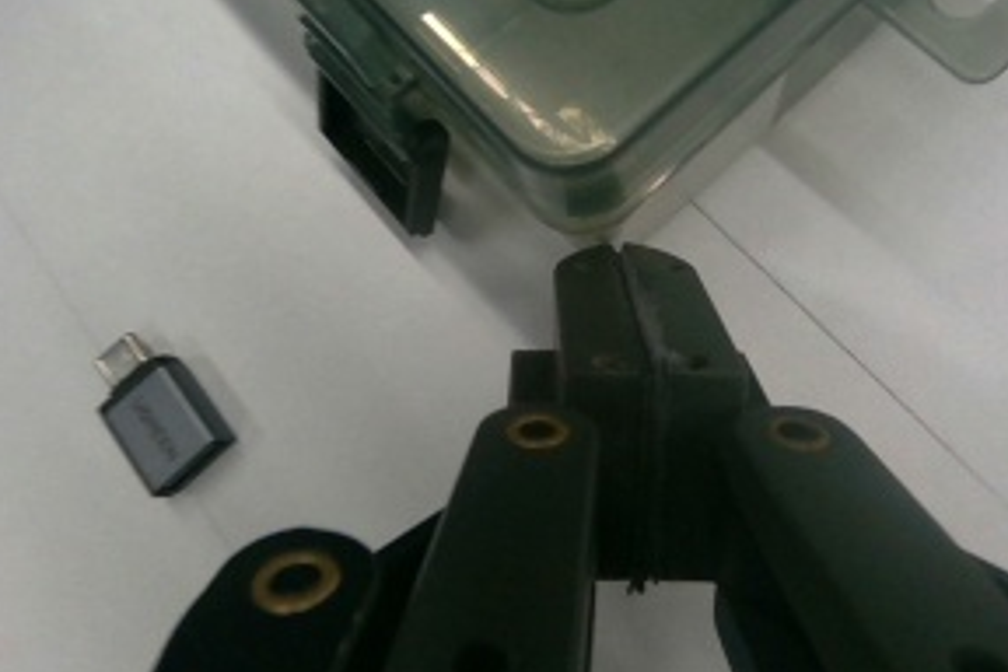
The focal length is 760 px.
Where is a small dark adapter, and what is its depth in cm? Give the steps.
Pixel: (159, 414)
Opposite edges: (117, 436), (199, 382)
Size in the image = sqrt((199 - 117)^2 + (436 - 382)^2) = 98 px
True size: about 1.5 cm
Depth = focal length * true size / size in the image = 760 * 1.5 / 98 = 11.6 cm
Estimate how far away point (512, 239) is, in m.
0.13
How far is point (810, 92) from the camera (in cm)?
12.4
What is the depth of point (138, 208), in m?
0.14
